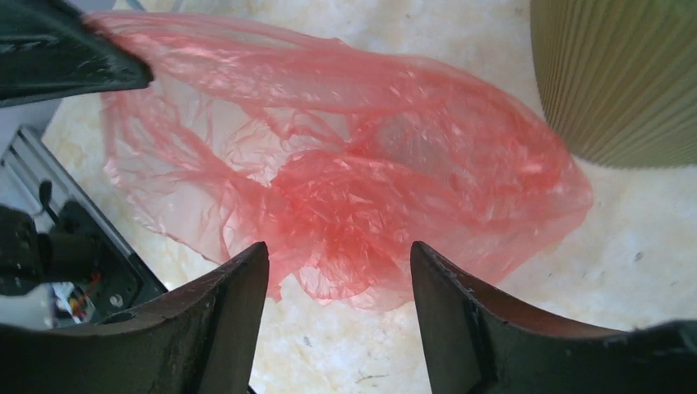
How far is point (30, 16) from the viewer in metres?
0.143

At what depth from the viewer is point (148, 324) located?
0.065m

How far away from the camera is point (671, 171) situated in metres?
0.253

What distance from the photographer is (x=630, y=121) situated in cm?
17.5

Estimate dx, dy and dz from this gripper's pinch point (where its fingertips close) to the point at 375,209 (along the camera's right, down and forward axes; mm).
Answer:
(23, -13, 110)

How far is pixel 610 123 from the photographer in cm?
19.0

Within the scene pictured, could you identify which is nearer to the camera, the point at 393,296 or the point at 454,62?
the point at 393,296

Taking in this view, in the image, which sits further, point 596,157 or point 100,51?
point 596,157

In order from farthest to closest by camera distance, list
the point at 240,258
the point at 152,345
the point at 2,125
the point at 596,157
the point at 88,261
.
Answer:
the point at 2,125 → the point at 88,261 → the point at 596,157 → the point at 240,258 → the point at 152,345

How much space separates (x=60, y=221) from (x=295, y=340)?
40.3cm

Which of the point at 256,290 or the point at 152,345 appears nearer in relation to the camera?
the point at 152,345

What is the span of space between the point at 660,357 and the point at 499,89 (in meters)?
0.304

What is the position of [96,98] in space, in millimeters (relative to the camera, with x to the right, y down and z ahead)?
(-379, -152, 527)

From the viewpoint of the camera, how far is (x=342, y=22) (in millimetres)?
379

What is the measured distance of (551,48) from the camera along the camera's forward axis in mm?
210

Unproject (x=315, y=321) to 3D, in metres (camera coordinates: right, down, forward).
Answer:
(-0.032, 0.117, 0.341)

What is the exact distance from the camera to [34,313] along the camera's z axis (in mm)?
491

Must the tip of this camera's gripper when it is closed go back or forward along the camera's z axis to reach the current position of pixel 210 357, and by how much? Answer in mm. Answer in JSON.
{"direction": "back", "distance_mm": 66}

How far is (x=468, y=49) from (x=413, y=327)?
0.254 m

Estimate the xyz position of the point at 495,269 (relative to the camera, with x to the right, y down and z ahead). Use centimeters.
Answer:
(11.4, 5.5, 27.6)

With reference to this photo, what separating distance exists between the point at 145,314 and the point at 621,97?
7.88 inches

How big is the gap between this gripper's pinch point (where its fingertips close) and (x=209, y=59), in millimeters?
112

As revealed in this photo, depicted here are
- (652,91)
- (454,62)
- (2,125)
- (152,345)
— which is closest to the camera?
(152,345)

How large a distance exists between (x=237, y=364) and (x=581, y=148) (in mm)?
264

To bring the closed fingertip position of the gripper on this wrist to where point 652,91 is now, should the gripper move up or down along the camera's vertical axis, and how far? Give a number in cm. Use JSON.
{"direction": "up", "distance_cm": 6.4}

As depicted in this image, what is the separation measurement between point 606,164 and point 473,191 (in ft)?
0.318

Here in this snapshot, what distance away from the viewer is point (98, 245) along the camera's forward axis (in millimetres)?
460
